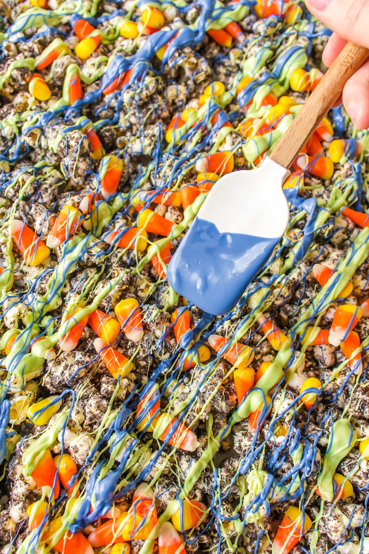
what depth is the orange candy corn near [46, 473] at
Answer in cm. approximately 22.0 centimetres
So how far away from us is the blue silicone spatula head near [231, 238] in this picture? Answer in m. approximately 0.222 metres
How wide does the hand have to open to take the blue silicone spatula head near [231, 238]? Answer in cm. approximately 3.6 centimetres
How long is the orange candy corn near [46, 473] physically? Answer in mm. approximately 21 millimetres
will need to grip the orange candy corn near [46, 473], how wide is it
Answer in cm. approximately 1.1 centimetres
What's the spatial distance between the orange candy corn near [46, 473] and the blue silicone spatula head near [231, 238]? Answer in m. approximately 0.129 metres
